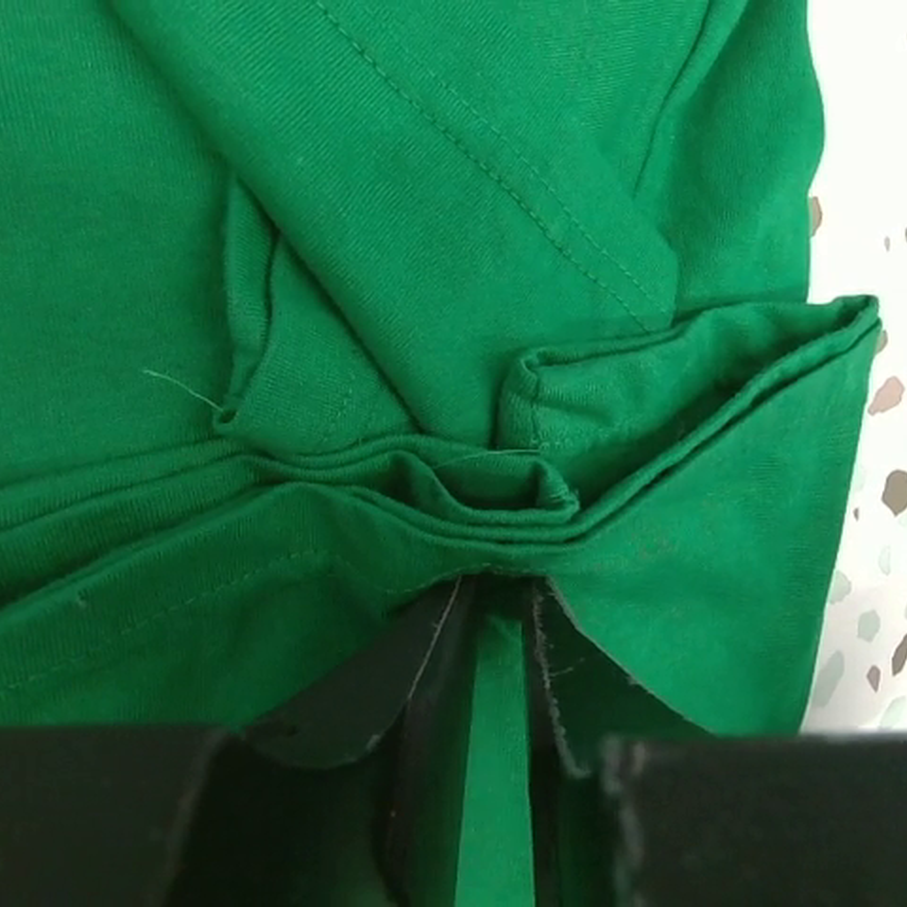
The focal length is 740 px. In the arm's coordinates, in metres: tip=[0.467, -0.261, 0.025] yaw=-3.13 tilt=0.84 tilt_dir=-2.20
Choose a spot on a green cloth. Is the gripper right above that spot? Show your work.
Green cloth: at (333, 307)
Spot straight below the gripper: (496, 581)
Error right in the image ≈ -0.031 m
Error up in the image ≈ 0.054 m
Image right, in the arm's axes = (cos(yaw), sin(yaw)) = (cos(-3.13), sin(-3.13)) = (-1.000, -0.012)
Image up, in the arm's axes = (-sin(yaw), cos(yaw)) = (0.012, -1.000)
Move = error right × image right + error up × image up = -0.031 × (-1.000, -0.012) + 0.054 × (0.012, -1.000) = (0.032, -0.054) m
New position = tip + move = (0.467, -0.261) + (0.032, -0.054) = (0.499, -0.315) m
Distance to move = √(0.032² + (-0.054)²) = 0.063 m
Lined up (within 0.02 m)? 0.063 ≥ 0.02, so no
